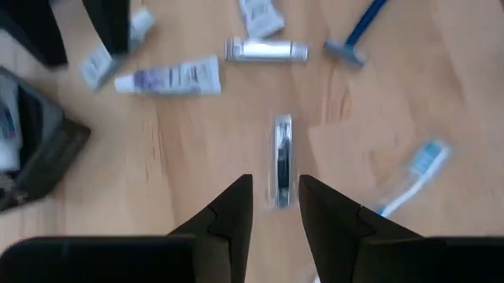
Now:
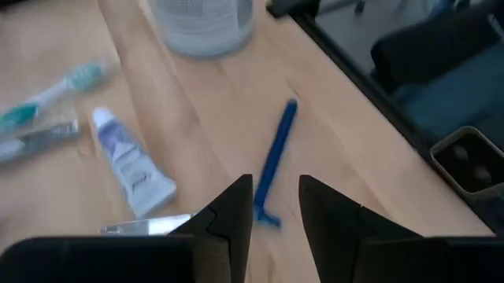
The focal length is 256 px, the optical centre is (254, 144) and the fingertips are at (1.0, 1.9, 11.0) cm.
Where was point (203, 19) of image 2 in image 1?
out of view
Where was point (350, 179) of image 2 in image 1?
[436, 44]
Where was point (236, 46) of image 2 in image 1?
out of view
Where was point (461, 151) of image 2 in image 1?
out of view
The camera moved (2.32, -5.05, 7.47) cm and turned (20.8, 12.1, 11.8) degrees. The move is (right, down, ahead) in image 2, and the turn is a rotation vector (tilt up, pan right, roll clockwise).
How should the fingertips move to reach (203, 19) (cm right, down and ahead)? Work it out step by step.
In image 1: out of view, so can't triangulate
Depth by eye ~ 22.8 cm
Right of the camera = (x - centre x) * depth / focal length = (203 - 254) * 22.8 / 256 = -4.5 cm
Down from the camera = (y - centre y) * depth / focal length = (19 - 144) * 22.8 / 256 = -11.1 cm
Offset = (right, down, depth) - fingertips = (-4.5, -11.1, 22.8) - (1.0, 1.9, 11.0) = (-5.5, -13.0, 11.8) cm
Is that point where the fingertips would close? no
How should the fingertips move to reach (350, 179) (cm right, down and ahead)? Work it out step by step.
In image 1: (436, 44)
Lens distortion: small
Corrected for the turn = (436, 44) rotated by (-20.8, -12.1, -11.8) degrees = (343, 123)
Parallax in y = 123 - 179 = -56 px
Pixels from centre = 123 - 144 = -21 px
Depth = (focal length * move down - pixels from centre * move ahead) / parallax = (256 * (-5.05) - (-21) * 7.47) / (-56) = (-1292.8 - (-156.87)) / (-56) = -1135.93 / (-56) = 20.3 cm
Right of the camera = (x - centre x) * depth / focal length = (350 - 254) * 20.3 / 256 = 7.6 cm
Down from the camera = (y - centre y) * depth / focal length = (179 - 144) * 20.3 / 256 = 2.8 cm
Offset = (right, down, depth) - fingertips = (7.6, 2.8, 20.3) - (1.0, 1.9, 11.0) = (6.6, 0.9, 9.3) cm
Is that point where the fingertips would close? no
